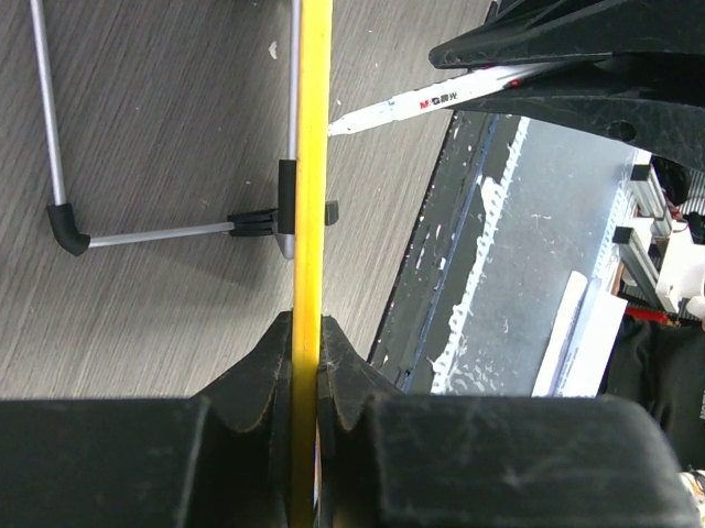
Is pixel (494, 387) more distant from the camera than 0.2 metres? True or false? true
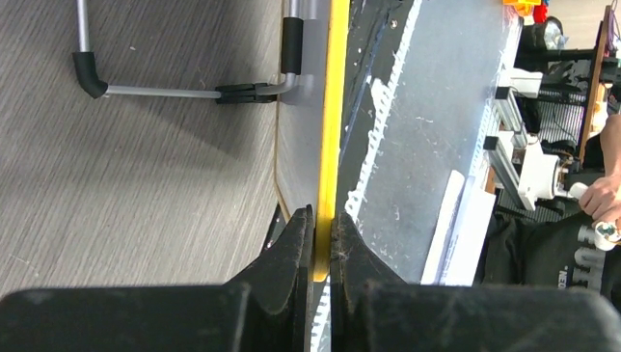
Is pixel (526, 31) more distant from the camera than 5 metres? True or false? false
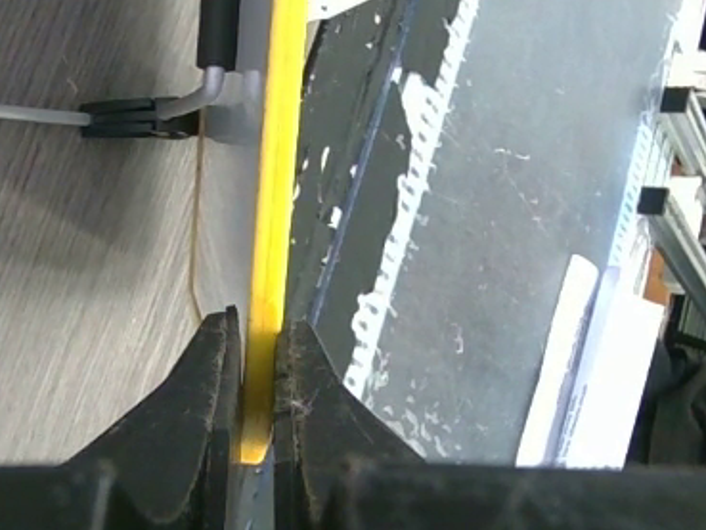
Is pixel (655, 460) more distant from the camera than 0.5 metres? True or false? true
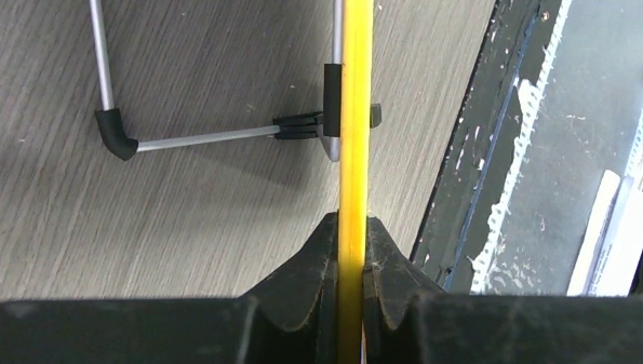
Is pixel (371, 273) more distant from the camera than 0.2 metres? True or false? false
